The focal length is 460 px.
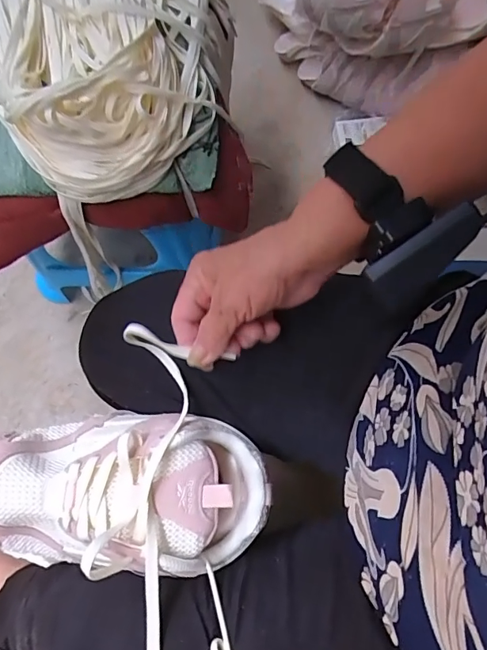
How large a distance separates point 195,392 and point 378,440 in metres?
0.142

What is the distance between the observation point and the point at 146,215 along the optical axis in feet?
1.719

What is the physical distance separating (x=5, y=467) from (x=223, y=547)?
0.167 m

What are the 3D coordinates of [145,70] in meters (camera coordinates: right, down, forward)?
(-0.096, -0.248, 0.462)

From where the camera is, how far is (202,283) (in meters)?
0.309

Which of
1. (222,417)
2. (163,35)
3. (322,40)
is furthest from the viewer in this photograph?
(322,40)

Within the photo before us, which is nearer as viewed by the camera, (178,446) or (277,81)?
(178,446)

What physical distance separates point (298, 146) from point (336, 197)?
2.247 ft

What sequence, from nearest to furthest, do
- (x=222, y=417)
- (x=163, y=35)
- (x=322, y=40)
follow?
(x=222, y=417)
(x=163, y=35)
(x=322, y=40)

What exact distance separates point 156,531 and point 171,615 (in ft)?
0.180

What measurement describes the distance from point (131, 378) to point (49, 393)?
421 millimetres

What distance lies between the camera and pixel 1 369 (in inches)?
29.57

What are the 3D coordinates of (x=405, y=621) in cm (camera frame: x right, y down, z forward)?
(9.8, 17.9, 27.3)

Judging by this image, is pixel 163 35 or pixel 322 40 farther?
pixel 322 40

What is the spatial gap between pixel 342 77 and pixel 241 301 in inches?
28.75

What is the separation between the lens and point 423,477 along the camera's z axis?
268 millimetres

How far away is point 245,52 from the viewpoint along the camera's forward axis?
2.987ft

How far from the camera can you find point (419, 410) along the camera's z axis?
0.937ft

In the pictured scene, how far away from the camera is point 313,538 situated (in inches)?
14.35

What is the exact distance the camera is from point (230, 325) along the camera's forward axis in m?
0.296

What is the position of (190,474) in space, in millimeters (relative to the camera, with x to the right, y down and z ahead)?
(-38, 106, 325)

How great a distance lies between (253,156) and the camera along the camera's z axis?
86.5 centimetres

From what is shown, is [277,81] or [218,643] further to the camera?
[277,81]
